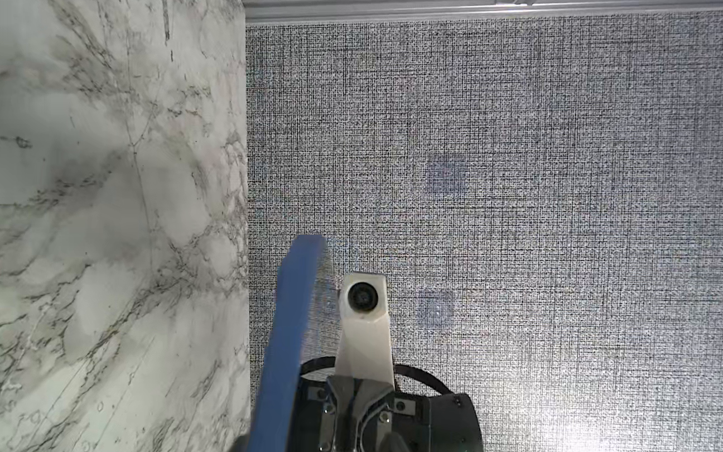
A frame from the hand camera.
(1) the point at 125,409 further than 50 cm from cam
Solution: No
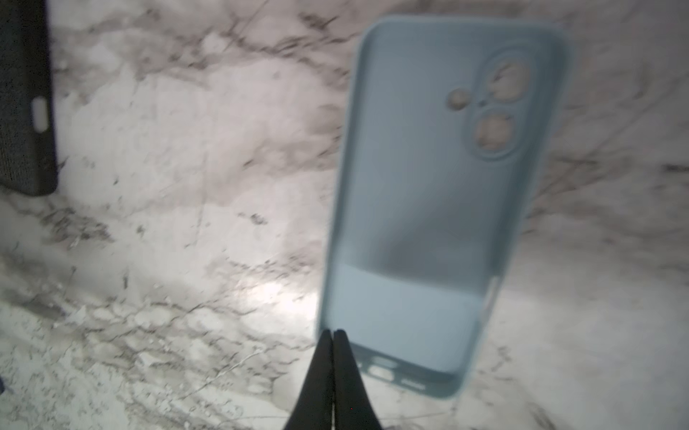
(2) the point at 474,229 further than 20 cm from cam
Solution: No
